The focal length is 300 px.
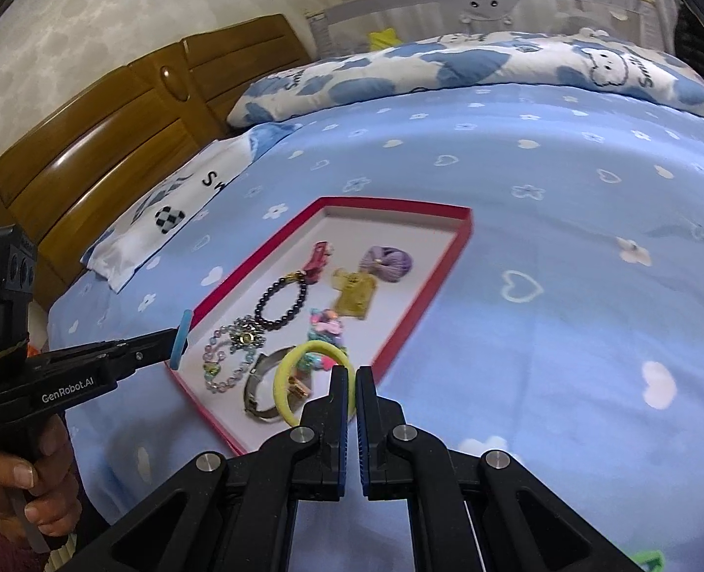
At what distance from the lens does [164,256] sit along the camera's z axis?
1.730ft

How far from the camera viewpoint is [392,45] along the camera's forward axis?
120.8 cm

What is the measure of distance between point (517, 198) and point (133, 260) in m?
0.705

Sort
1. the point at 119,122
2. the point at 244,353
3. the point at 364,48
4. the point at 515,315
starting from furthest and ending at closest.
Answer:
1. the point at 364,48
2. the point at 119,122
3. the point at 244,353
4. the point at 515,315

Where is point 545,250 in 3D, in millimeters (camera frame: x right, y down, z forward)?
(181, -35, 242)

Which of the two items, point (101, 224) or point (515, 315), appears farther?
point (101, 224)

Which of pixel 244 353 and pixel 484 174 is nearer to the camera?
pixel 244 353

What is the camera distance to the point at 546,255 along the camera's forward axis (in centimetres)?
23.7

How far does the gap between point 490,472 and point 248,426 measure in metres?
0.196

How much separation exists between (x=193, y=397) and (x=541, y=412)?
262 millimetres

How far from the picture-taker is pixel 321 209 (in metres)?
0.406

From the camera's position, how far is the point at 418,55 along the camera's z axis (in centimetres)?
76.4

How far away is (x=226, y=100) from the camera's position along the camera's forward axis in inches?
40.66

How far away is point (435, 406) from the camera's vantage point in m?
0.180

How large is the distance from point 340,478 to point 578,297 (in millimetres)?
231

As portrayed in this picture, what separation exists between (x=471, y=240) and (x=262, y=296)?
226 mm

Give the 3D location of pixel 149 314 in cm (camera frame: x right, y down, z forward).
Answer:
(-30.3, 4.1, 38.0)

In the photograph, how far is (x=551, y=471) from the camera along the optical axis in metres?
0.121

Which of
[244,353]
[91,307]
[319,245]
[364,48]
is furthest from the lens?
[364,48]

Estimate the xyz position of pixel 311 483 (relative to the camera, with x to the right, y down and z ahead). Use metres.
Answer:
(-0.010, 0.050, 0.064)

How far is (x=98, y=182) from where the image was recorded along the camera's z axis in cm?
69.3

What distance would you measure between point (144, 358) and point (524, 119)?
66.7cm

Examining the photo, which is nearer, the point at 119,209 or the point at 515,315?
the point at 515,315
